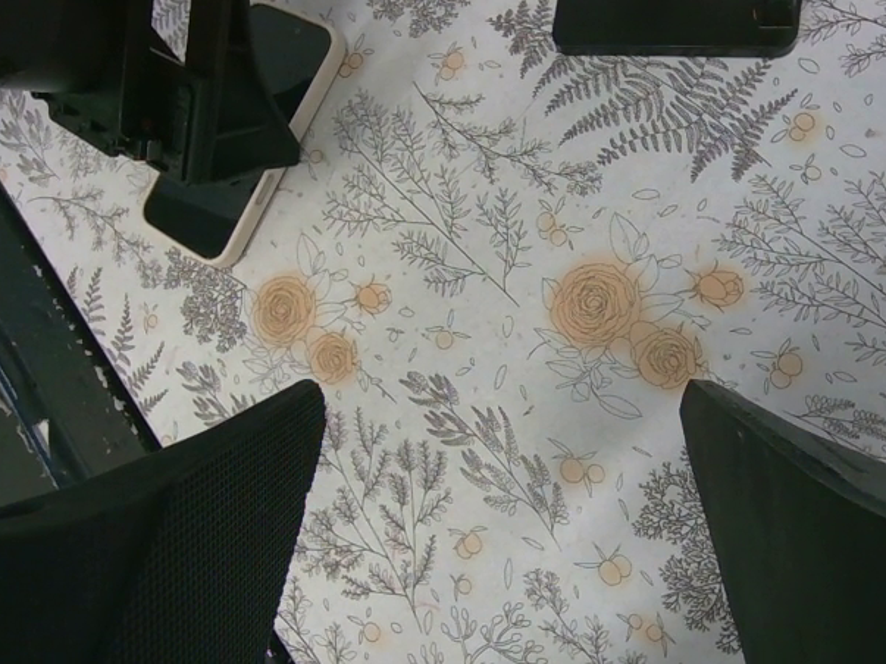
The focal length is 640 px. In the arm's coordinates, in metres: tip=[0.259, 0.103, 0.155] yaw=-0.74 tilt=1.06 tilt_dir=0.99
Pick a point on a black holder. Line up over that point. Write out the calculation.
Black holder: pixel (641, 6)
Spot straight below the gripper: (601, 407)
Error right in the picture ≈ 0.027 m
Error up in the picture ≈ 0.191 m
Picture right, in the arm's axes = (cos(yaw), sin(yaw)) = (cos(-0.74), sin(-0.74)) = (0.738, -0.674)
Picture up, in the arm's axes = (-sin(yaw), cos(yaw)) = (0.674, 0.738)
Move = error right * picture right + error up * picture up = 0.027 * (0.738, -0.674) + 0.191 * (0.674, 0.738) = (0.149, 0.123) m
Goal = tip + move = (0.259, 0.103) + (0.149, 0.123) = (0.408, 0.226) m
Length of the move = sqrt(0.149^2 + 0.123^2) = 0.193 m
Lined up before moving (within 0.02 m)? 0.193 >= 0.02, so no
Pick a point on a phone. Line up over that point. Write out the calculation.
Phone: pixel (204, 216)
Spot straight below the gripper: (601, 407)
Error right in the picture ≈ -0.219 m
Error up in the picture ≈ 0.110 m
Picture right, in the arm's axes = (cos(yaw), sin(yaw)) = (cos(-0.74), sin(-0.74)) = (0.738, -0.674)
Picture up, in the arm's axes = (-sin(yaw), cos(yaw)) = (0.674, 0.738)
Move = error right * picture right + error up * picture up = -0.219 * (0.738, -0.674) + 0.110 * (0.674, 0.738) = (-0.087, 0.229) m
Goal = tip + move = (0.259, 0.103) + (-0.087, 0.229) = (0.172, 0.332) m
Length of the move = sqrt((-0.087)^2 + 0.229^2) = 0.245 m
Lined up before moving (within 0.02 m)? 0.245 >= 0.02, so no
